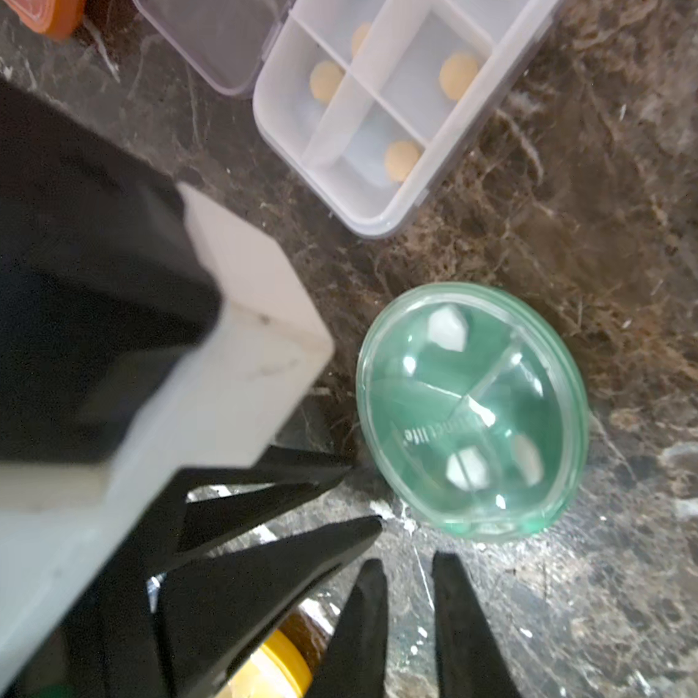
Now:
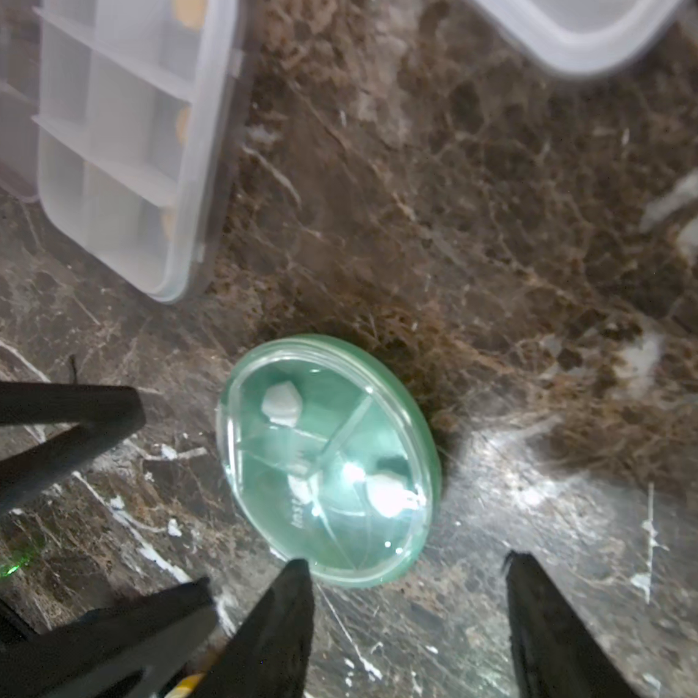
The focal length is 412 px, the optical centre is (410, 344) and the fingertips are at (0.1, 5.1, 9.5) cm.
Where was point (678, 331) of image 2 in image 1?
out of view
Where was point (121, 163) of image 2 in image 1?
[371, 86]
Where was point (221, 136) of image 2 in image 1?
[497, 93]
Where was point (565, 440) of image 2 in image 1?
out of view
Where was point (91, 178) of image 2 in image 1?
[341, 91]
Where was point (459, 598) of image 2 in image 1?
[576, 588]
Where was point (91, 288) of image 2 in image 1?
[247, 199]
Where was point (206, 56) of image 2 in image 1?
[527, 13]
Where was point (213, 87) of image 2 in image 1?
[517, 45]
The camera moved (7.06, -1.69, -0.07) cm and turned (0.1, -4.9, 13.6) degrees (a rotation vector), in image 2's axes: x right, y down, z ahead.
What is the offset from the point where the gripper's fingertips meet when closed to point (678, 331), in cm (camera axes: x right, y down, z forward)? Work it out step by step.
Same point in image 1: out of view, so can't triangulate
Estimated depth ≈ 9.3 cm
Right of the camera = (x - centre x) × depth / focal length = (678 - 410) × 9.3 / 412 = 6.0 cm
Down from the camera = (y - centre y) × depth / focal length = (331 - 344) × 9.3 / 412 = -0.3 cm
Offset = (right, down, depth) - fingertips = (6.0, -0.3, 9.3) - (0.1, 5.1, 9.5) = (5.9, -5.4, -0.2) cm
Between the fingers? no
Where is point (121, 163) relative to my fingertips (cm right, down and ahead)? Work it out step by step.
Same point in image 1: (371, 86)
Lens distortion: small
Corrected for the turn = (371, 86) rotated by (-0.1, 4.9, -13.6) degrees = (347, 102)
Shift in x = 347 - 121 = 226 px
Pixels from centre = 347 - 410 = -63 px
Depth = (focal length × move right - pixels from centre × move ahead) / shift = (412 × 7.06 - (-63) × (-0.07)) / 226 = (2908.72 - 4.41) / 226 = 2904.31 / 226 = 12.9 cm
Right of the camera ≈ -9.1 cm
Down from the camera ≈ -5.3 cm
Offset = (right, down, depth) - fingertips = (-9.1, -5.3, 12.9) - (0.1, 5.1, 9.5) = (-9.2, -10.4, 3.4) cm
Between the fingers? no
